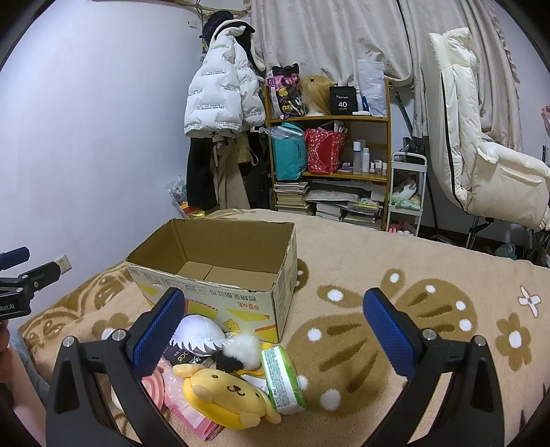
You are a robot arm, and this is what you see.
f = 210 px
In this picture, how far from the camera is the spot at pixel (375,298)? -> Approx. 9.1 cm
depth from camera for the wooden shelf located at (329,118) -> Approx. 98.5 cm
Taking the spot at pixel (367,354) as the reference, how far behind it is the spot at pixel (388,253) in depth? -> Approx. 19.5 cm
